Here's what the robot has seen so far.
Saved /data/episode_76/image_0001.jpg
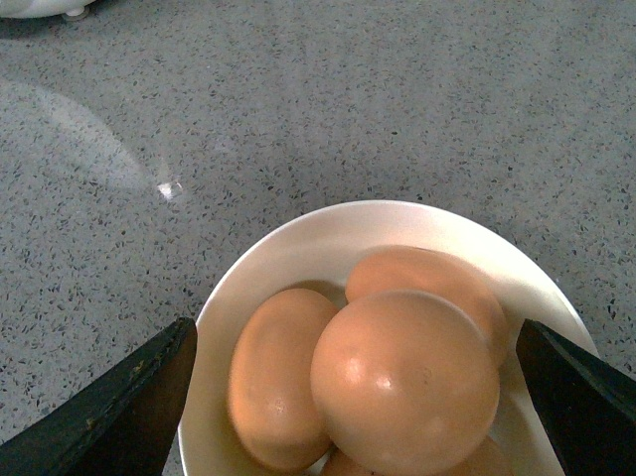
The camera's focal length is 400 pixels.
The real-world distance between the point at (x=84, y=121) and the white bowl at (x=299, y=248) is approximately 17.2 cm.
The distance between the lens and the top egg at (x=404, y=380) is 7.6 cm.
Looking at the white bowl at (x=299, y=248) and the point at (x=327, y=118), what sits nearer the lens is the white bowl at (x=299, y=248).
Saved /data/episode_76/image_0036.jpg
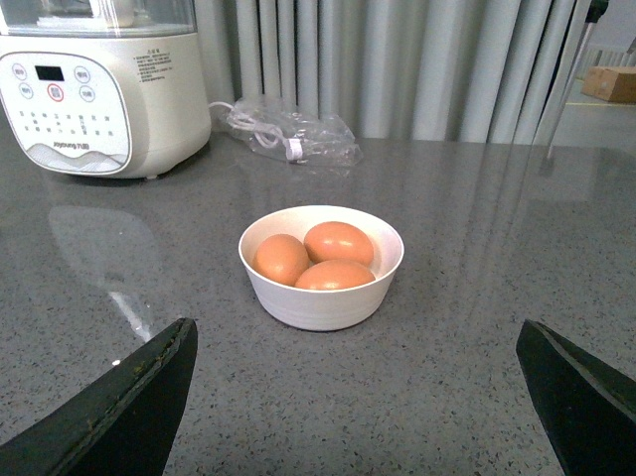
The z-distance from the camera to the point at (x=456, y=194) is 48.6 cm.
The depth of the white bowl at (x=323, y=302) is 24.4 cm.
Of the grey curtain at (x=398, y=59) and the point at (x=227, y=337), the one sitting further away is the grey curtain at (x=398, y=59).
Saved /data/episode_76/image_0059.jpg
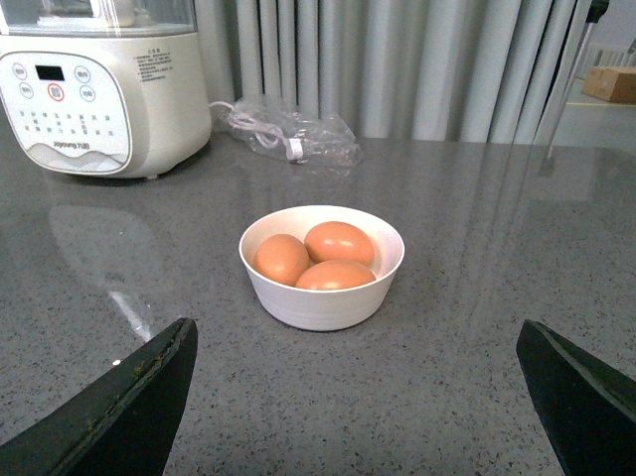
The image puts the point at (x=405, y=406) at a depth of 22.2 cm.
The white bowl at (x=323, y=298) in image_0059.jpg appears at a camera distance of 24.0 cm.
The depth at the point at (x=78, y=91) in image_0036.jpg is 41.5 cm.
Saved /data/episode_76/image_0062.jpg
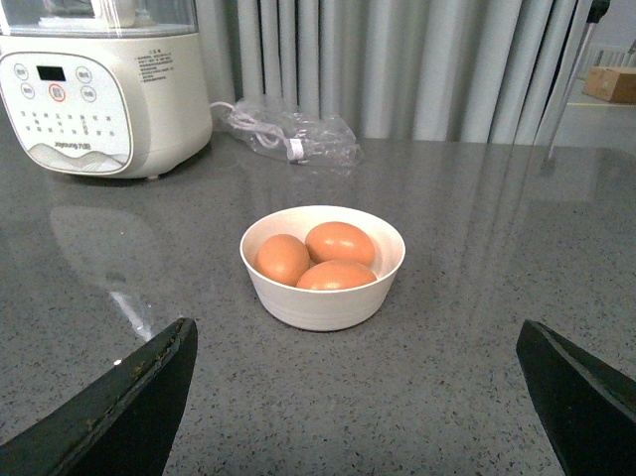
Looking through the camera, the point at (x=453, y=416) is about 21.8 cm away.
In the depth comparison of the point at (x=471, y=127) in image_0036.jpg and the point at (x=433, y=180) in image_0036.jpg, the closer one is the point at (x=433, y=180) in image_0036.jpg.
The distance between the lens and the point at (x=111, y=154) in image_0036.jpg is 44.7 cm.
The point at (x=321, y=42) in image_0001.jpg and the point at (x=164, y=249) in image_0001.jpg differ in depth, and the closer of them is the point at (x=164, y=249) in image_0001.jpg.
